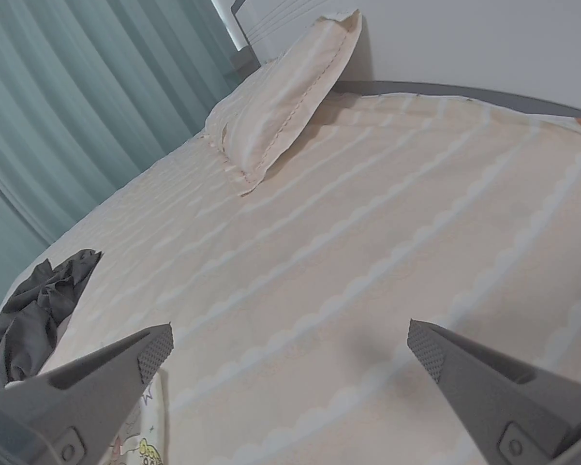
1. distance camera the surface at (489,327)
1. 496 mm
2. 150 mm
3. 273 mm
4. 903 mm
2. 150 mm
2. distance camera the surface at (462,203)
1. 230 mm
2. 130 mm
1. 230 mm
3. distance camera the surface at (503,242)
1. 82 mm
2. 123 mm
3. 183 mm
3. 183 mm
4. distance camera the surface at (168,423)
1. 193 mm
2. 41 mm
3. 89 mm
1. 193 mm
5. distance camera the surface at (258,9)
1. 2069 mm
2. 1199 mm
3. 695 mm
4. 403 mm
3. 695 mm
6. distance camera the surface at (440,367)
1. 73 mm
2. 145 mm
1. 73 mm
